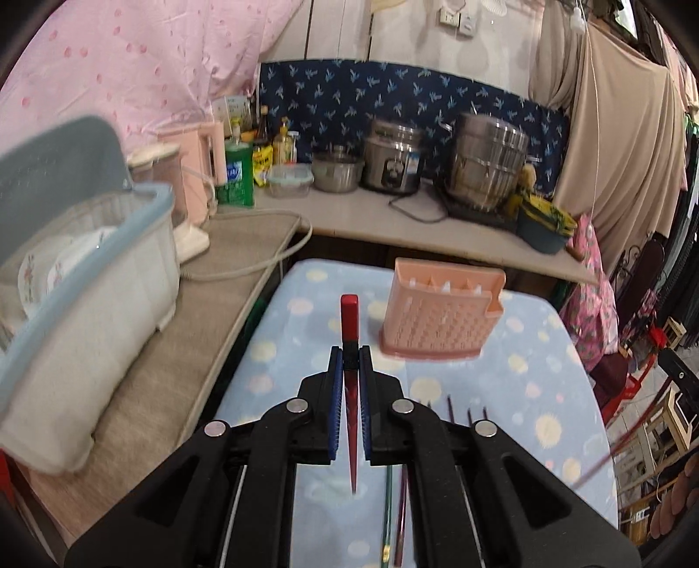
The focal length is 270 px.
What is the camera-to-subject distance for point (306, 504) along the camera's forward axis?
23.0cm

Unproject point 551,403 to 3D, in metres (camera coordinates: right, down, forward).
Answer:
(0.357, 0.213, 0.343)

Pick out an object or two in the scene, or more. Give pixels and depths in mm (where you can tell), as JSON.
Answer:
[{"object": "white dish bin", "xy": [88, 306]}, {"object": "pink basket", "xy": [437, 319], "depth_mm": 369}]

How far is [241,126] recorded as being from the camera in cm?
90.0

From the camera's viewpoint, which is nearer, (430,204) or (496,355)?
(496,355)

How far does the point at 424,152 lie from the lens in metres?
0.861

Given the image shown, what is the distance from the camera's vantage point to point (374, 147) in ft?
2.727

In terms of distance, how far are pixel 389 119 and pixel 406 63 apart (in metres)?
0.314

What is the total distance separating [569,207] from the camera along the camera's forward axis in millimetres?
926

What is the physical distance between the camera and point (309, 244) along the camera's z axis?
2.422 ft

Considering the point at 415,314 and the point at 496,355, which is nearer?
the point at 415,314

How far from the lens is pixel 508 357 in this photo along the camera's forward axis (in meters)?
0.429

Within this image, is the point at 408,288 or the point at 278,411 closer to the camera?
the point at 278,411

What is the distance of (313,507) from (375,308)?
36.5cm

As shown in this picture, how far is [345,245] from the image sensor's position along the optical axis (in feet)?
2.389

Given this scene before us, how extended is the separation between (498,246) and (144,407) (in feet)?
2.970

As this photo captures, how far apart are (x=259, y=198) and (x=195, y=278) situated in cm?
45.2

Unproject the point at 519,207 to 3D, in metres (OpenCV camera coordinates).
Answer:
(0.610, -0.272, 0.803)
